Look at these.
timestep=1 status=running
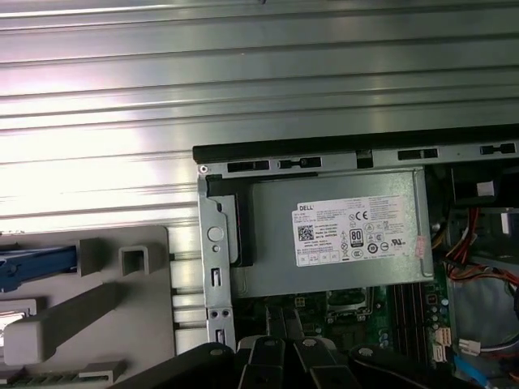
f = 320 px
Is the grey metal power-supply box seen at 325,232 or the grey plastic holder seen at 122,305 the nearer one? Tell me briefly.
The grey metal power-supply box.
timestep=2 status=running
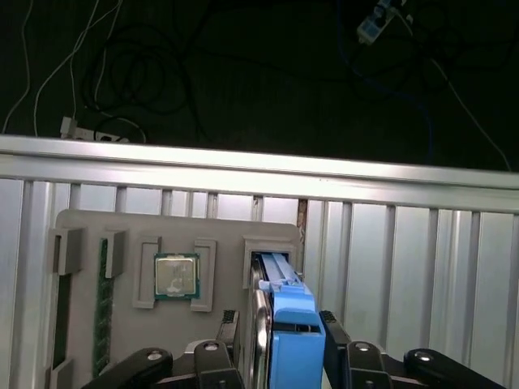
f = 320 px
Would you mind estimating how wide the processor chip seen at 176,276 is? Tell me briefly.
Probably around 3.7cm.
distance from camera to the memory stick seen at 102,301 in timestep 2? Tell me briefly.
The memory stick seen at 102,301 in timestep 2 sits about 25.2cm away.
